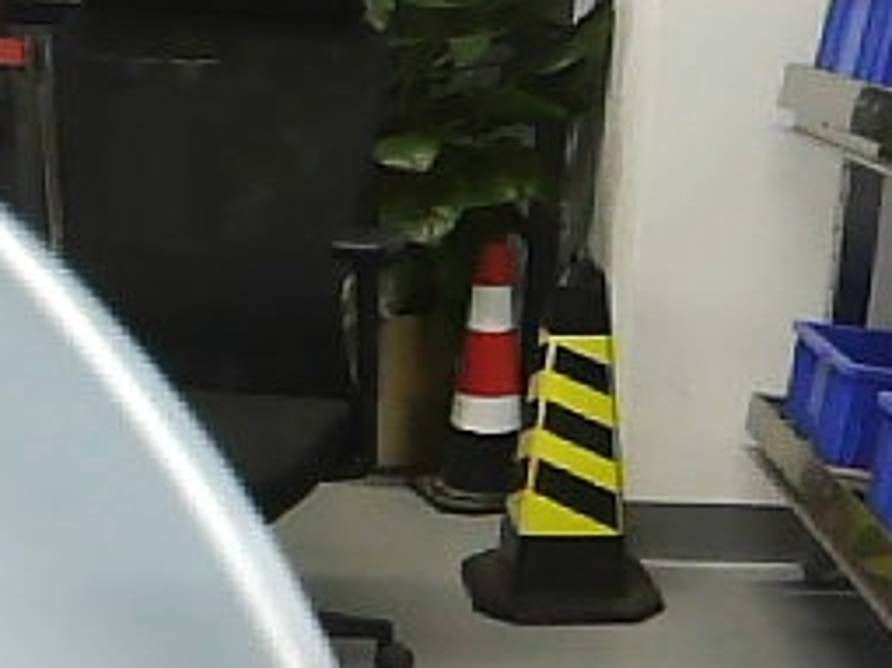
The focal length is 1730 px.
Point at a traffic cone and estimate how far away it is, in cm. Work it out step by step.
Pixel: (473, 477)
Edge pixels: (457, 513), (513, 296)
Size in pixels = √((513 − 457)² + (513 − 296)²) = 224 px
Physical size ≈ 43.0 cm
Distance = focal length × physical size ÷ size in pixels = 1730 × 43.0 ÷ 224 = 332.1 cm
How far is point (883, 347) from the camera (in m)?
2.75
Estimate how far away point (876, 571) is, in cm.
232.5
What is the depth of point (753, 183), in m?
2.91
